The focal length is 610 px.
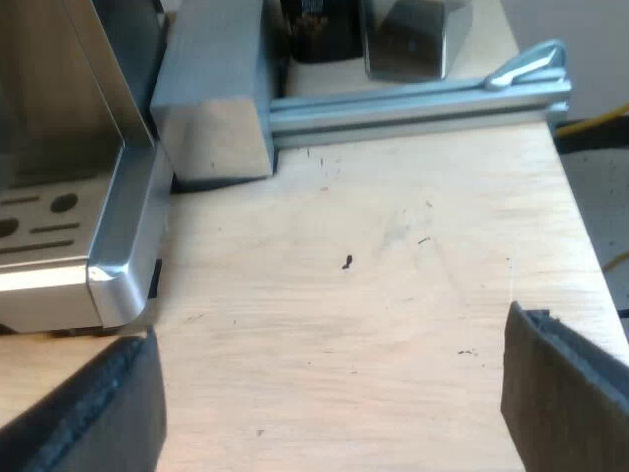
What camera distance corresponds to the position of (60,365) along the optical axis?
0.399 metres

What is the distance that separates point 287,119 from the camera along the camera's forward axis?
0.499 m

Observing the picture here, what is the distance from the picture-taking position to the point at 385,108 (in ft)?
1.622

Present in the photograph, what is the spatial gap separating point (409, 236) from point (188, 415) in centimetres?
19.1

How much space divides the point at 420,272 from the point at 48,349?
25.3cm

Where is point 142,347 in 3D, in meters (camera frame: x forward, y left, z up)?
(0.096, 0.027, -0.017)

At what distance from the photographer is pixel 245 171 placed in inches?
19.38

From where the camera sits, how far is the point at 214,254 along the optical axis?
448 millimetres

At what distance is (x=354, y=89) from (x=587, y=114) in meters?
1.041

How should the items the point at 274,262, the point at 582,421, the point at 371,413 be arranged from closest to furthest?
the point at 582,421, the point at 371,413, the point at 274,262

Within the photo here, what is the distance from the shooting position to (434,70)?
53.9 centimetres

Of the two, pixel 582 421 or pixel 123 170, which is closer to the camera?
pixel 582 421

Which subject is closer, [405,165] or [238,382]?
[238,382]

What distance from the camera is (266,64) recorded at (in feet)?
1.678

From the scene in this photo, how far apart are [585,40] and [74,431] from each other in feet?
4.632

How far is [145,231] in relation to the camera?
0.411 metres

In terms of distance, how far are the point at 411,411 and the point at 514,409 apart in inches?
9.65

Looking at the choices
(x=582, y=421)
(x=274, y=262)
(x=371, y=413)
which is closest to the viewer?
(x=582, y=421)

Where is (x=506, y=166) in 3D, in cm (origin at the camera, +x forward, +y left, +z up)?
(46.8, -14.8, 5.4)

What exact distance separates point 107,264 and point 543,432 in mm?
328

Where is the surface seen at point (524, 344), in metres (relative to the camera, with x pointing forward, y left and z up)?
(0.101, -0.035, -0.018)

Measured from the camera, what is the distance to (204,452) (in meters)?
0.343
